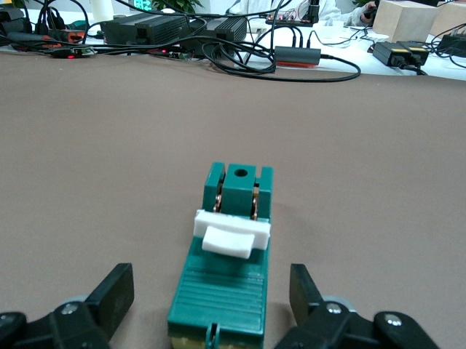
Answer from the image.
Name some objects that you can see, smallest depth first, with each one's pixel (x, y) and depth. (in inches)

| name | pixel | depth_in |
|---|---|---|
| black cable | [244, 70] | 19.6 |
| black power adapter | [390, 54] | 23.2 |
| black power adapter | [419, 54] | 23.3 |
| cardboard box | [403, 20] | 30.8 |

